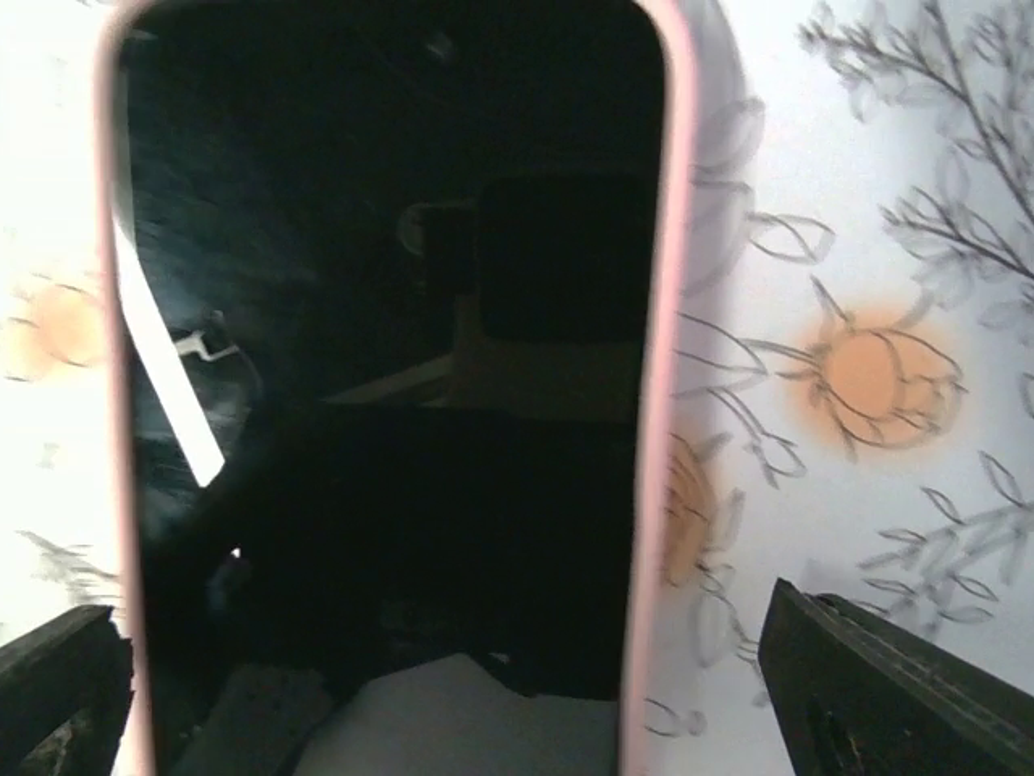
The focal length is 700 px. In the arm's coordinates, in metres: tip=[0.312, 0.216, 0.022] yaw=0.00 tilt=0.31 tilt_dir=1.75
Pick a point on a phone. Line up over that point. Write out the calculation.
Phone: pixel (388, 372)
Spot straight below the gripper: (463, 614)
Offset right in the image ≈ -0.010 m
Offset up in the image ≈ 0.037 m
Image right, in the arm's axes = (cos(yaw), sin(yaw)) = (cos(0.00), sin(0.00)) = (1.000, 0.000)
Image up, in the arm's axes = (-sin(yaw), cos(yaw)) = (0.000, 1.000)
Move = offset right * image right + offset up * image up = -0.010 * (1.000, 0.000) + 0.037 * (0.000, 1.000) = (-0.010, 0.037) m
New position = tip + move = (0.312, 0.216) + (-0.010, 0.037) = (0.302, 0.253) m
Distance to move = sqrt((-0.010)^2 + 0.037^2) = 0.038 m
Lined up before moving (within 0.02 m)? 0.038 >= 0.02, so no
